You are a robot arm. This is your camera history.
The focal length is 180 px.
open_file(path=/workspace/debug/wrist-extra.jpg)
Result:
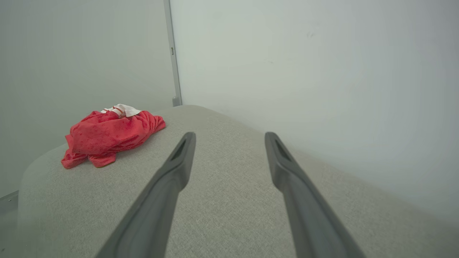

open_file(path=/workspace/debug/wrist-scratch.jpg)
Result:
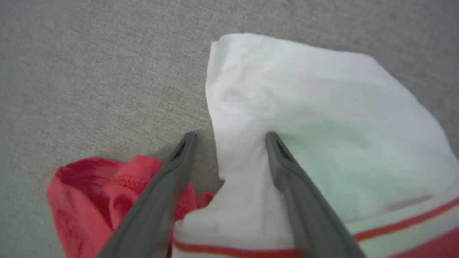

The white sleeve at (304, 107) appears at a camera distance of 9 centimetres.
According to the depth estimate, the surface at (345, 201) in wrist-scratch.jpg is 9 centimetres from the camera.
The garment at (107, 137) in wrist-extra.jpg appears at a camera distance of 35 centimetres.
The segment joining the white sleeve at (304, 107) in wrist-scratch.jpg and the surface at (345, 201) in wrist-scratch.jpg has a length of 5 centimetres.
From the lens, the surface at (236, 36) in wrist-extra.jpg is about 65 centimetres away.
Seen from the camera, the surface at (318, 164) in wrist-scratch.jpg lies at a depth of 9 centimetres.
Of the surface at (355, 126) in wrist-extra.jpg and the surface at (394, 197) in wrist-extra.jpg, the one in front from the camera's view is the surface at (394, 197) in wrist-extra.jpg.
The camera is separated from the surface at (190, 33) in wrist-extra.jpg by 83 centimetres.
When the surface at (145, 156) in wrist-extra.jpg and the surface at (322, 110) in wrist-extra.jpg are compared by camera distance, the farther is the surface at (322, 110) in wrist-extra.jpg.
